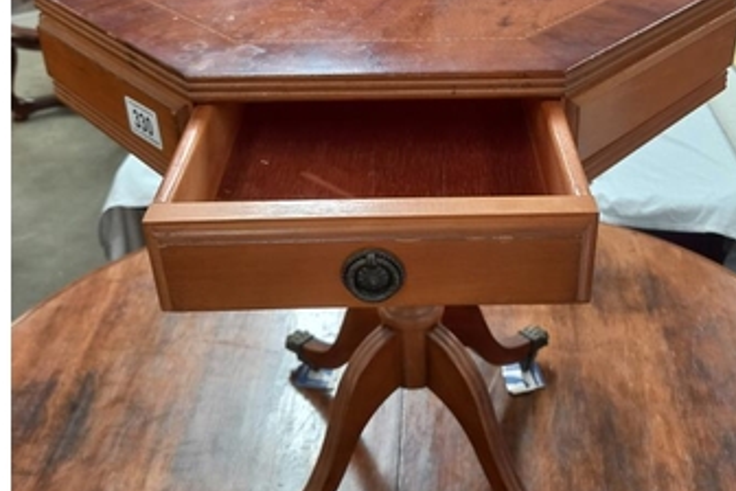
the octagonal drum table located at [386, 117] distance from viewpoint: 853 mm.
